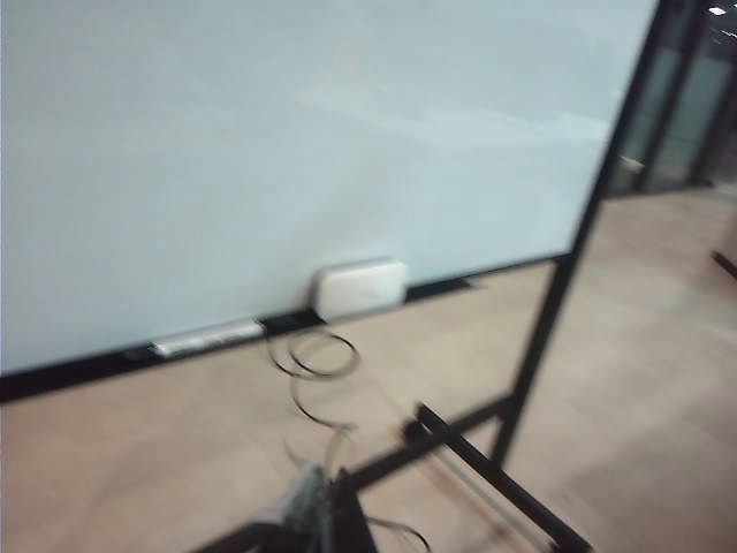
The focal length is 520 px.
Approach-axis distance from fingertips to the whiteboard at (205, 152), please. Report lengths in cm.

39.3 cm

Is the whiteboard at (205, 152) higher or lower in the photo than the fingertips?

higher

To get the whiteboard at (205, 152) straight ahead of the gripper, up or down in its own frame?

down

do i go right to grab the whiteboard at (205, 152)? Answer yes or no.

no

